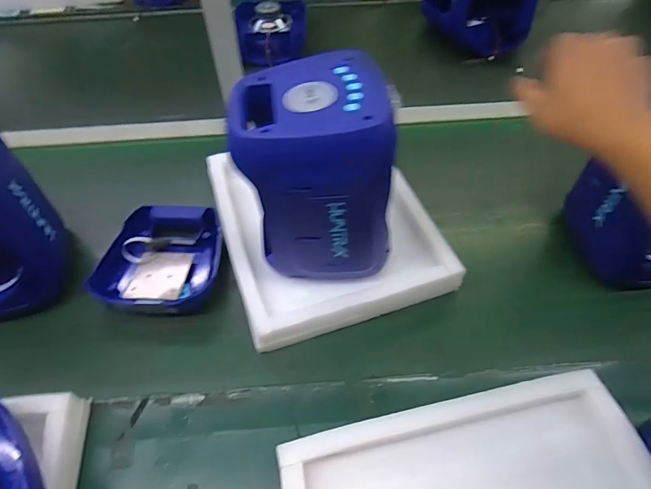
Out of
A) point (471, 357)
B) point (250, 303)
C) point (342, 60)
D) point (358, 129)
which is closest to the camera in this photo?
point (358, 129)

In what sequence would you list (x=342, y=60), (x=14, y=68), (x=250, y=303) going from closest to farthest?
(x=342, y=60) → (x=250, y=303) → (x=14, y=68)

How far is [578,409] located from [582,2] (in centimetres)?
139.9

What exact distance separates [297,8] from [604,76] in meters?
0.863

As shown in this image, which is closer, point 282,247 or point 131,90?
point 282,247

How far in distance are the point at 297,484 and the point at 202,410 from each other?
147 millimetres

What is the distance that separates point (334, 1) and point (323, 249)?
925 mm

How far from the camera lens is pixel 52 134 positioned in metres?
0.742

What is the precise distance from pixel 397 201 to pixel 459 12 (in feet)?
2.106

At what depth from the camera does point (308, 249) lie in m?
0.502

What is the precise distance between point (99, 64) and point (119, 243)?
3.598 ft

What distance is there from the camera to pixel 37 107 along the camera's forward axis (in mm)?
1374

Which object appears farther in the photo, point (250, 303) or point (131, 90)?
point (131, 90)

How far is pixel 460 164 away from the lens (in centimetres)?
100.2

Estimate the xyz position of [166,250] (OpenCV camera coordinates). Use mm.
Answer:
(-237, 8, 624)

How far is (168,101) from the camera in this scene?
1.526m

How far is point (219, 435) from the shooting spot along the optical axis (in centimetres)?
46.5

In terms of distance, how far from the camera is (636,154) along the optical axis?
1.063 ft

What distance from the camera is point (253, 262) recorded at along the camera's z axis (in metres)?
0.589

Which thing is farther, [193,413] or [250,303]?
[250,303]

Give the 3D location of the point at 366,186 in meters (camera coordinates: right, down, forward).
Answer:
(0.044, -0.063, 0.451)

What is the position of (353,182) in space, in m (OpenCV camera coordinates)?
(0.030, -0.066, 0.446)

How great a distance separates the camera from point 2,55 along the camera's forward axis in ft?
4.166
